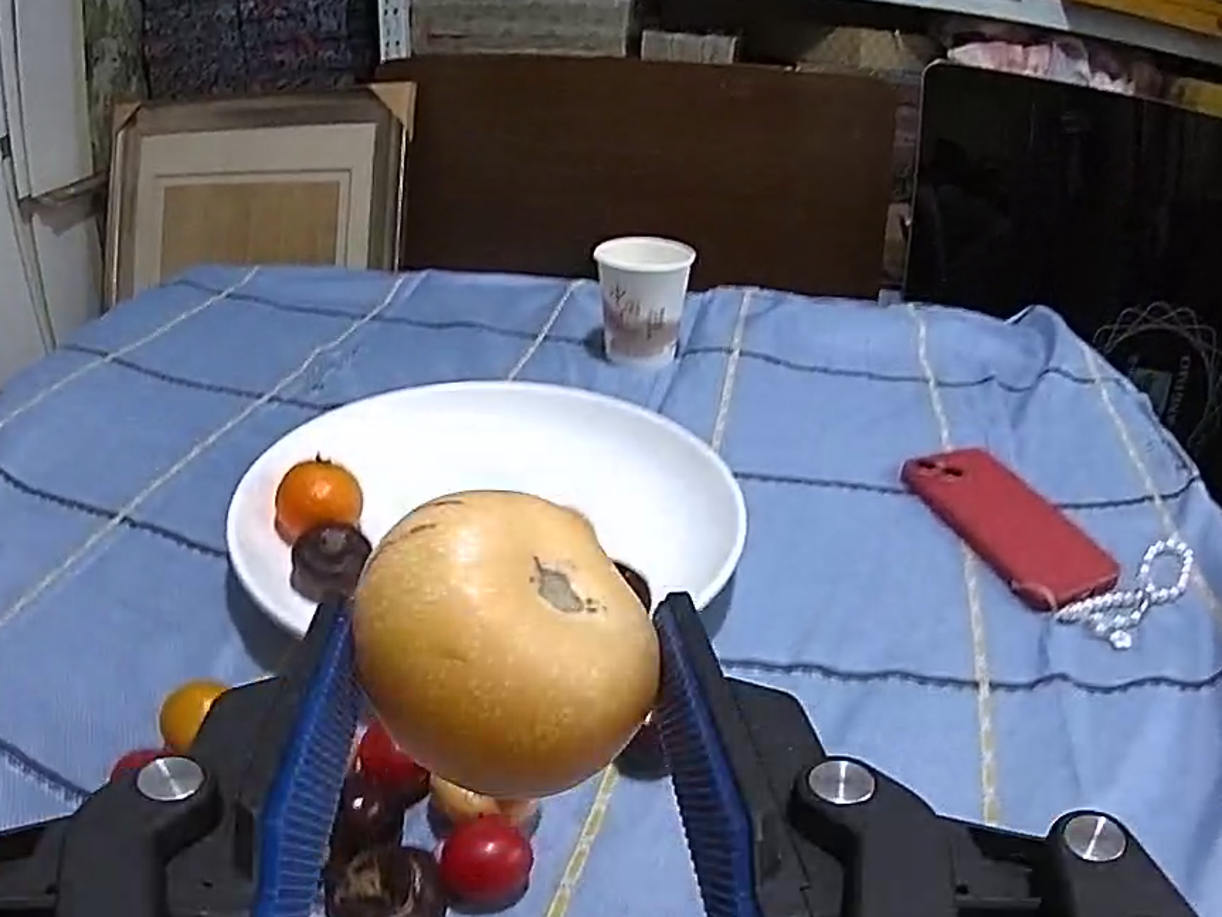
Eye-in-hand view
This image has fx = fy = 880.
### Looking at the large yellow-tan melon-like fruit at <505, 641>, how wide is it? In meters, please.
approximately 0.036 meters

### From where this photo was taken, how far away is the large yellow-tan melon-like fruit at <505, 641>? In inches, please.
approximately 3.9 inches

